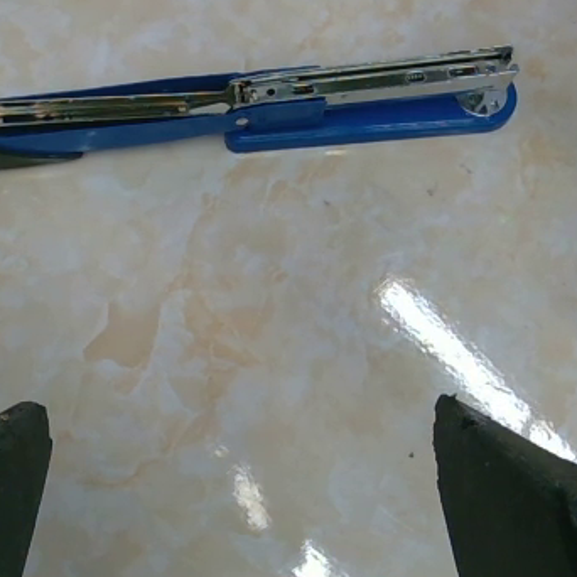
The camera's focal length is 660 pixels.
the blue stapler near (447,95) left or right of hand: right
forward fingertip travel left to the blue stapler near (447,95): 22.6 cm
